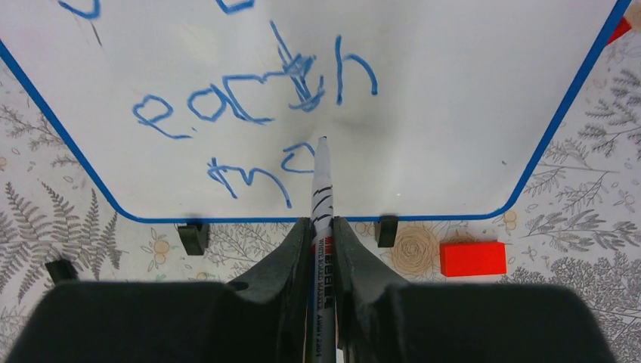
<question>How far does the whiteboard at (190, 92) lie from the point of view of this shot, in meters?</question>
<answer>0.178 meters</answer>
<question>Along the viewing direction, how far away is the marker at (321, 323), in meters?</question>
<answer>0.105 meters</answer>
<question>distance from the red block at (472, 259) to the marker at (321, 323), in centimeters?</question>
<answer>20.2 centimeters</answer>
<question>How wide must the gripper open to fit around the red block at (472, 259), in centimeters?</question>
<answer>2.6 centimeters</answer>
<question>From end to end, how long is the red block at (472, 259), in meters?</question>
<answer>0.052 meters</answer>
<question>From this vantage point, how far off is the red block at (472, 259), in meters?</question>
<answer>0.264 meters</answer>
